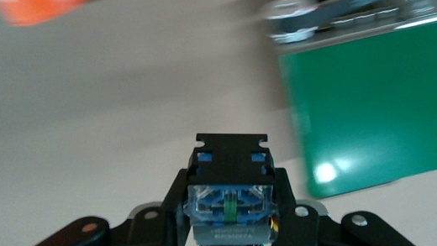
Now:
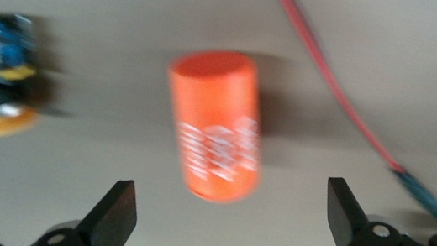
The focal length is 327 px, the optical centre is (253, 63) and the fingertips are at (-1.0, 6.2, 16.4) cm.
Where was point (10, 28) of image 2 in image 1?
out of view
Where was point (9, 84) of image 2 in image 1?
out of view
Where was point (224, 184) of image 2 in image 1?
[36, 0]
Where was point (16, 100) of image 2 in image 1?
out of view
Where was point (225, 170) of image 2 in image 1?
out of view
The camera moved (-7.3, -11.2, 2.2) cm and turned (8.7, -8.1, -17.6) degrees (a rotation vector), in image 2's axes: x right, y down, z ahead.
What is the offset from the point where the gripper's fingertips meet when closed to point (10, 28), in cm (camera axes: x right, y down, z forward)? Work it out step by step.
In image 1: out of view, so can't triangulate
Depth ≈ 21.0 cm
Right of the camera ≈ -15.8 cm
Down from the camera ≈ -2.2 cm
From the fingertips = (right, down, depth) − fingertips = (-15.8, -2.2, 21.0) − (-1.0, 6.2, 16.4) = (-14.8, -8.4, 4.6) cm
Between the fingers? no
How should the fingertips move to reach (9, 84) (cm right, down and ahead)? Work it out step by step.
In image 1: out of view, so can't triangulate
Depth ≈ 21.7 cm
Right of the camera ≈ -16.4 cm
Down from the camera ≈ 1.4 cm
From the fingertips = (right, down, depth) − fingertips = (-16.4, 1.4, 21.7) − (-1.0, 6.2, 16.4) = (-15.4, -4.8, 5.3) cm
Between the fingers? no
